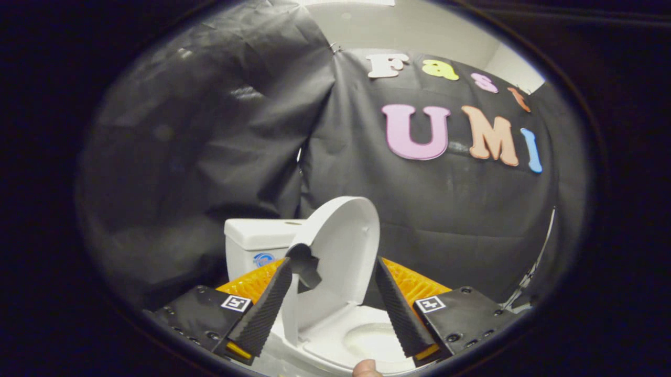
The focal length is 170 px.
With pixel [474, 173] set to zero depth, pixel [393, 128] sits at 17 centimeters.
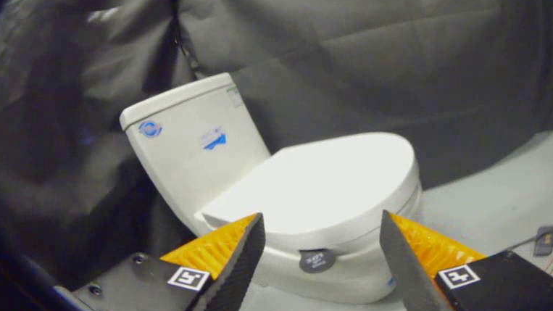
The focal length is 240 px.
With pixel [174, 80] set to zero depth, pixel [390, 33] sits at -21 centimeters.
